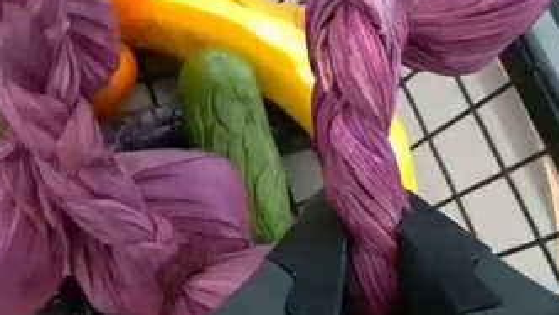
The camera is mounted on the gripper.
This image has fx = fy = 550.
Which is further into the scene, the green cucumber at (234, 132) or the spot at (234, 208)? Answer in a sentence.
Between the green cucumber at (234, 132) and the spot at (234, 208), the more distant from the lens is the green cucumber at (234, 132).

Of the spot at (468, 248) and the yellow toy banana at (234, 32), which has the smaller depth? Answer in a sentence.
Of the spot at (468, 248) and the yellow toy banana at (234, 32), the one in front from the camera's view is the spot at (468, 248).

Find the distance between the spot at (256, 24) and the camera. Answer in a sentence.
Along the camera's viewing axis, the spot at (256, 24) is 23.4 centimeters out.

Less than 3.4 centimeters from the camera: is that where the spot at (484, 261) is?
no

